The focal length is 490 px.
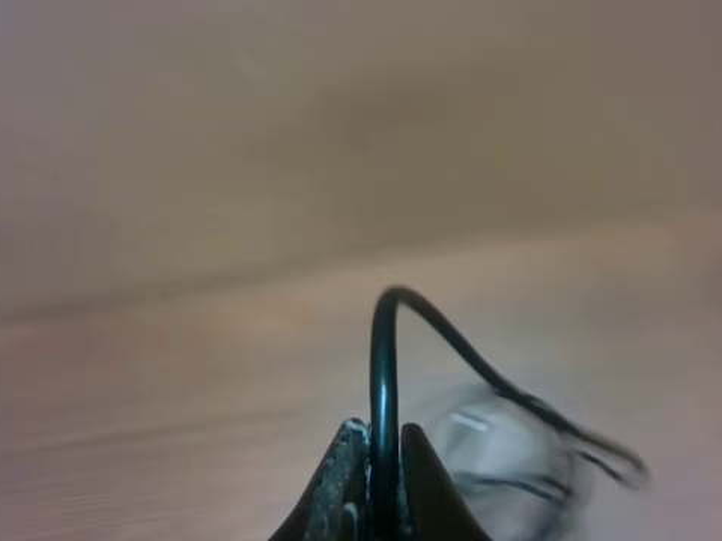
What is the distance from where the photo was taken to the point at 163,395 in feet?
1.737

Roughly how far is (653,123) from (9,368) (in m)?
0.737

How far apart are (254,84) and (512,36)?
0.194 meters

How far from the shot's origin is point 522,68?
37.8 centimetres

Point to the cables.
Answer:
(387, 347)

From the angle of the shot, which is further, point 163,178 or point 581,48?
point 163,178

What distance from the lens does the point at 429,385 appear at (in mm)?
481

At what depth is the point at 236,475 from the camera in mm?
476

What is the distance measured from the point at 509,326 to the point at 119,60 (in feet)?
1.330

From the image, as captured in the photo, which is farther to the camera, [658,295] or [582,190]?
[582,190]

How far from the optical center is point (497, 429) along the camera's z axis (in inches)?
17.70

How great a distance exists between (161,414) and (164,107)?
1.025 ft

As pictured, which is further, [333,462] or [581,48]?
[581,48]

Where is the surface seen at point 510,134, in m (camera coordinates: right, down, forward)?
(0.138, -0.125, 0.440)

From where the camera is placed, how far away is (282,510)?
45.3cm

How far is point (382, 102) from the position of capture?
0.395 metres

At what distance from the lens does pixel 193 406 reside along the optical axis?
1.698 ft

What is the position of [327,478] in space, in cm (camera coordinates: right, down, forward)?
(-0.5, 2.9, 6.9)
